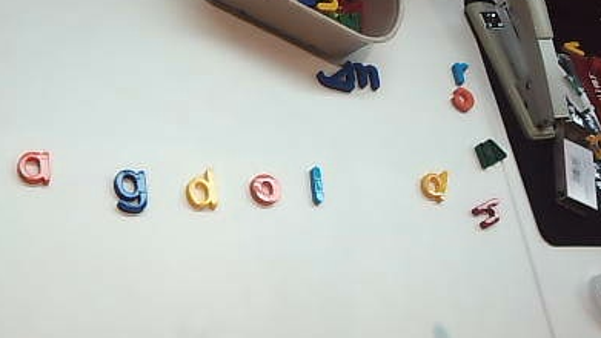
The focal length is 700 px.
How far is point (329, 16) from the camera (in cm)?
62.1
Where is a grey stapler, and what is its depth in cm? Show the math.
Position in the image: (515, 36)
Endpoints: (504, 3), (553, 138)
Size in pixels = √((553 - 504)² + (138 - 3)²) = 144 px
Physical size ≈ 14.5 cm
Depth = focal length · physical size / size in pixels = 700 · 14.5 / 144 = 70.5 cm
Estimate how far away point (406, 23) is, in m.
0.691
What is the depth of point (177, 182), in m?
0.520
